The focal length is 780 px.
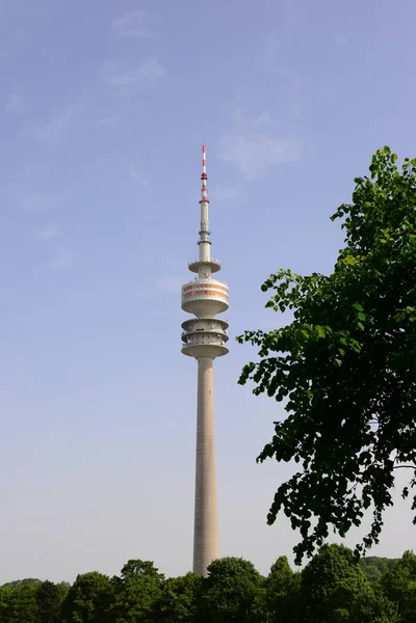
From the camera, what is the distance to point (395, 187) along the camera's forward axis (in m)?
21.7

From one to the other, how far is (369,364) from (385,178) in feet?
18.6

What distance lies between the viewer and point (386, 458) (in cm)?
2111

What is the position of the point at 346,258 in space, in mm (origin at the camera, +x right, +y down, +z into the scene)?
(3696, -1426, 20891)

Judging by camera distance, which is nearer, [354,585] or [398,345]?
[398,345]

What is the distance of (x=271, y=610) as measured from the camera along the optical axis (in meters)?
64.1

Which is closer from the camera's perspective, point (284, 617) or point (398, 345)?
point (398, 345)

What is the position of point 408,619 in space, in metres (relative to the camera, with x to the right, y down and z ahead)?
(14.53, 22.38, 56.97)

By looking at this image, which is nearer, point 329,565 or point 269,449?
point 269,449

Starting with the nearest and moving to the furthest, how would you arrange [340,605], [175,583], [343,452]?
[343,452], [340,605], [175,583]

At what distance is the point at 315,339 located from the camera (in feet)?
62.2

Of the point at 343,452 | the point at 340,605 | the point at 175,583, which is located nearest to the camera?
the point at 343,452

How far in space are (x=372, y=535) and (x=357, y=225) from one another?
8.86 meters

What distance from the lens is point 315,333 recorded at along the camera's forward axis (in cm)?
1880

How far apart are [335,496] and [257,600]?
52726 millimetres

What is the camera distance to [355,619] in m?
57.2

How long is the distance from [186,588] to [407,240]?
64.8 meters

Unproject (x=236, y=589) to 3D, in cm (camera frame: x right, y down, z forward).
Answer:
(263, 2557, 7212)

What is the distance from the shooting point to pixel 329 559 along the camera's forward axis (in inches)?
2434

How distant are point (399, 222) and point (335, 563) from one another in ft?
152

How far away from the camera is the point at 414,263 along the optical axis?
63.6 feet

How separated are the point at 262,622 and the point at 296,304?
5073cm

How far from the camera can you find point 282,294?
2119 centimetres
